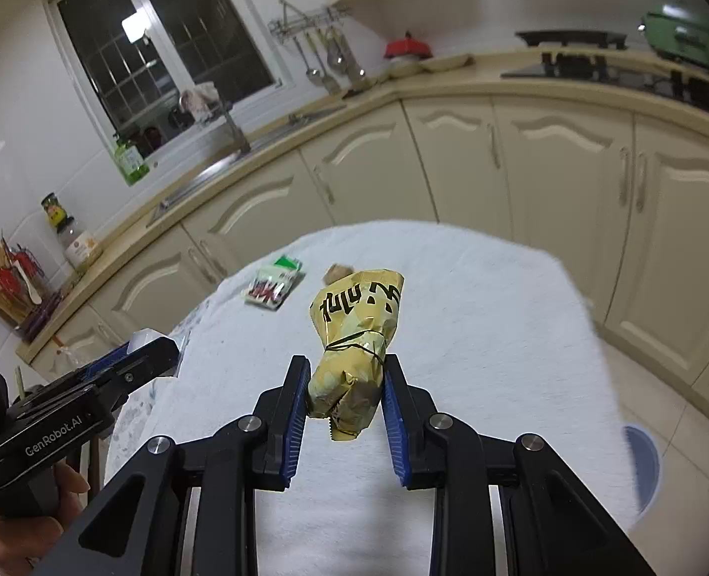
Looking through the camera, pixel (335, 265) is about 0.349 m away.
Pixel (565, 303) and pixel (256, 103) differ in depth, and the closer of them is pixel (565, 303).
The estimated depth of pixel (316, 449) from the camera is 0.202 m.
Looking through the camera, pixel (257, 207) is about 0.853 m away.
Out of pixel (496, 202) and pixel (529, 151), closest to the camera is pixel (529, 151).
